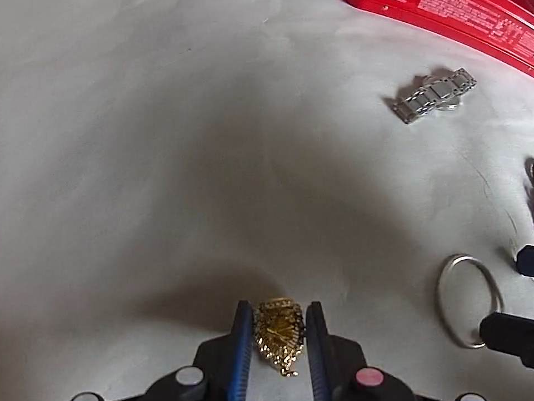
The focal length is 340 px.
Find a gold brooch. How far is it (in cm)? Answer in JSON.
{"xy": [278, 326], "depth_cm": 12.3}
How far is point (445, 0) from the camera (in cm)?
22.1
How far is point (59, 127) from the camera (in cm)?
15.2
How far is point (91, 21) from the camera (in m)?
0.19
